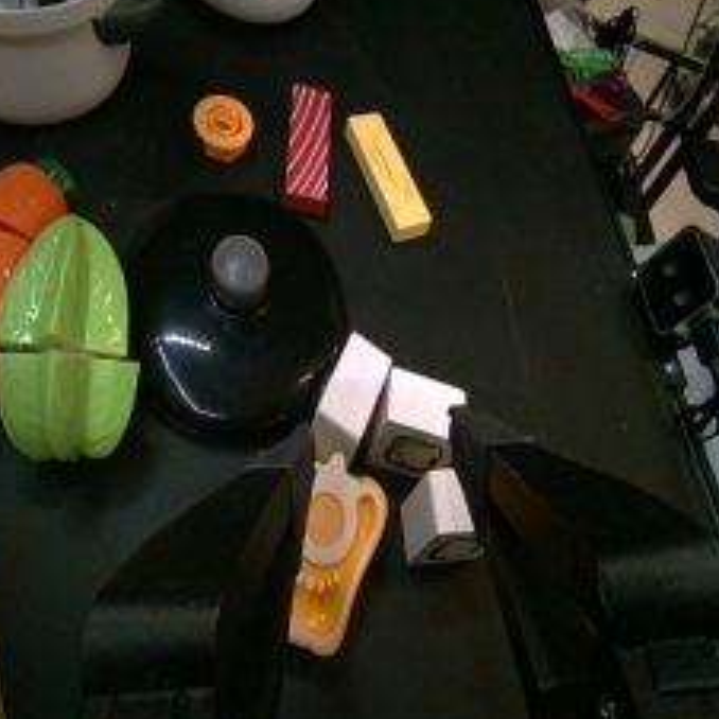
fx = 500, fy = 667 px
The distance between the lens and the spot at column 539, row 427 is 30.1 centimeters.
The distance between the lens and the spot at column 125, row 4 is 26.5 centimeters.
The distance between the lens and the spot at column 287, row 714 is 21.2 centimeters.
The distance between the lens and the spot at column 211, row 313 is 23.9 centimeters.
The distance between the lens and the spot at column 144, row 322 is 23.6 centimeters.
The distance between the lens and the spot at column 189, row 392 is 23.2 centimeters.
